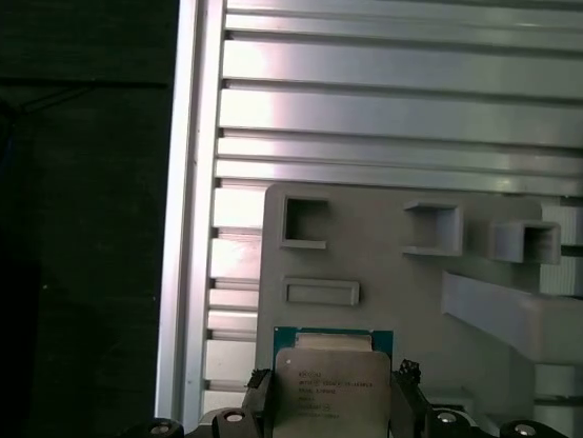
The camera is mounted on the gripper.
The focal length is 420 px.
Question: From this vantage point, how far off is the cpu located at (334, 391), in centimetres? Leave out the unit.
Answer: 15.1

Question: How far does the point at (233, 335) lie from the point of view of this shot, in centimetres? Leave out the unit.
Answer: 32.9

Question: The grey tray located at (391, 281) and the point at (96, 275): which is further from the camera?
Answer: point at (96, 275)

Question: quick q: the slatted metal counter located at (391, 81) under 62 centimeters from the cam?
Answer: yep

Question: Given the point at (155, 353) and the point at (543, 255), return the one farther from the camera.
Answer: point at (155, 353)

